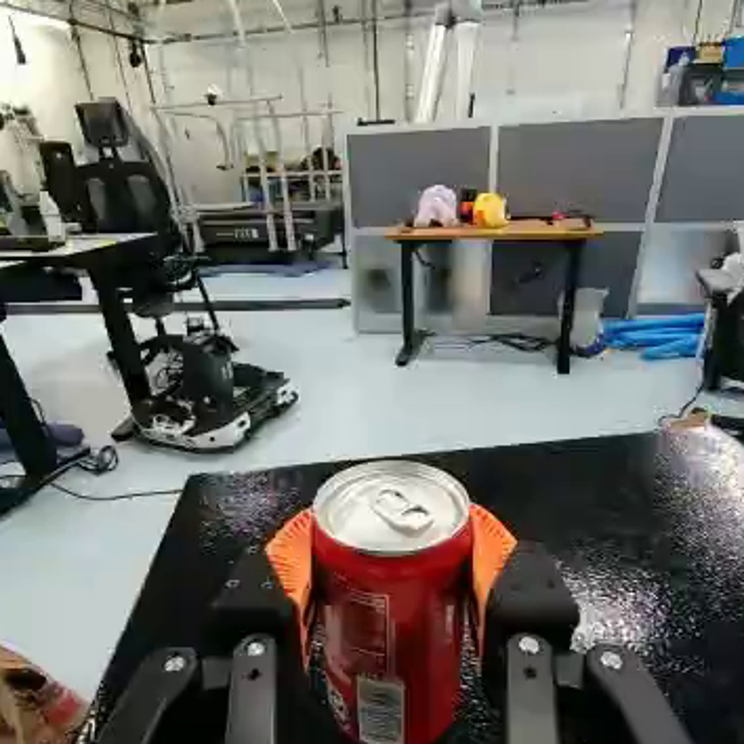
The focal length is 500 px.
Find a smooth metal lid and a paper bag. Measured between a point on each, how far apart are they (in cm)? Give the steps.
Smooth metal lid: pixel (389, 509), depth ~ 17.5 cm
Paper bag: pixel (19, 715), depth ~ 79.9 cm
Gap across the image ~ 72.4 cm
Depth gap = 79.9 - 17.5 = 62.4 cm
Total distance = sqrt(gap across the image**2 + depth gap**2) = sqrt(72.4**2 + 62.4**2) = 95.6 cm
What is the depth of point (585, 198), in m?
2.69
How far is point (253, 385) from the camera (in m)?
2.29
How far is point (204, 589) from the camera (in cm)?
29.6
